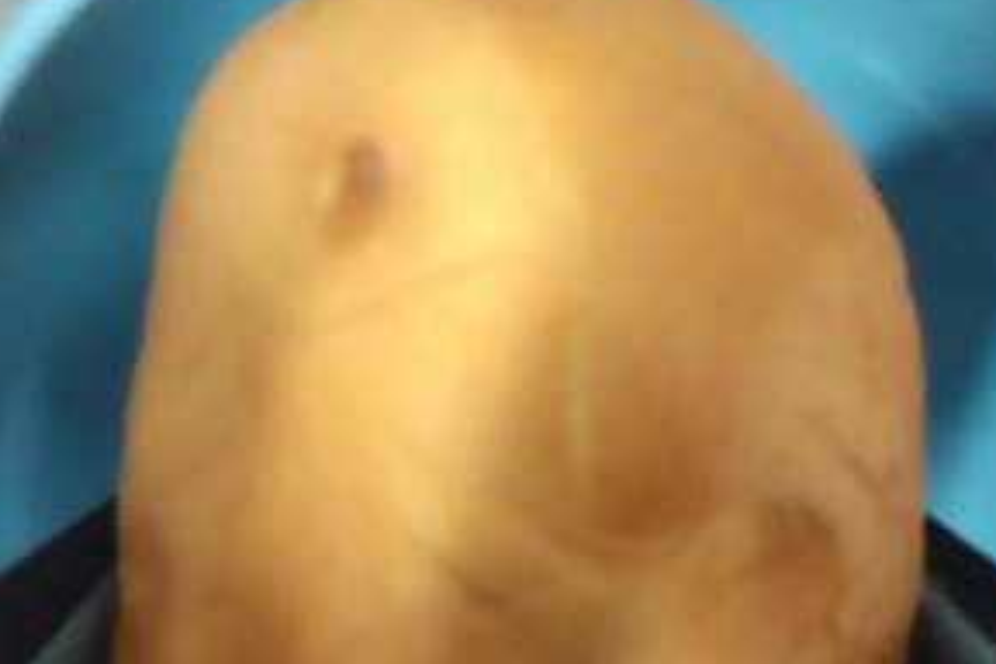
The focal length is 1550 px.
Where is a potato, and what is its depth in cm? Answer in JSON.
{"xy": [520, 527], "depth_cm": 8.1}
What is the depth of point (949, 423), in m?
0.174
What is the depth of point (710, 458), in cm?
8.5
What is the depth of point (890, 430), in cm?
9.5
